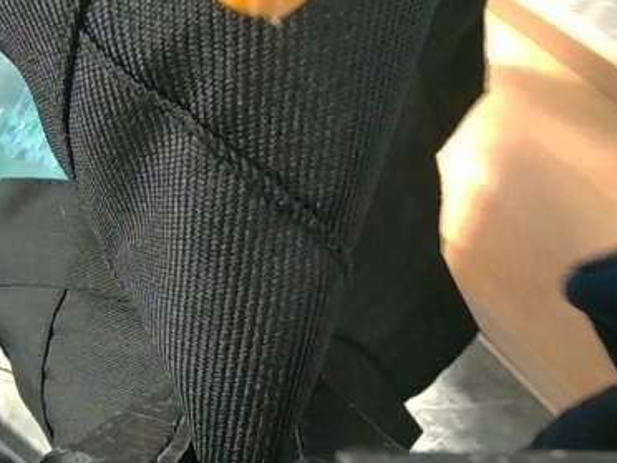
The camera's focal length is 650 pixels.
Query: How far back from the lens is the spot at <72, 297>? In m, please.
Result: About 0.171 m from the camera.
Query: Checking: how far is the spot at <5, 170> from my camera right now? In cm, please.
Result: It's 73.8 cm away.
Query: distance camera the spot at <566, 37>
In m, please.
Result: 0.549 m.
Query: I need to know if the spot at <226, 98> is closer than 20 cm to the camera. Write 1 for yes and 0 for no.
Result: 1
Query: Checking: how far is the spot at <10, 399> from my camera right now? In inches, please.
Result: It's roughly 25.5 in from the lens.
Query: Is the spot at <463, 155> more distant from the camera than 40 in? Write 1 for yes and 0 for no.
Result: 0
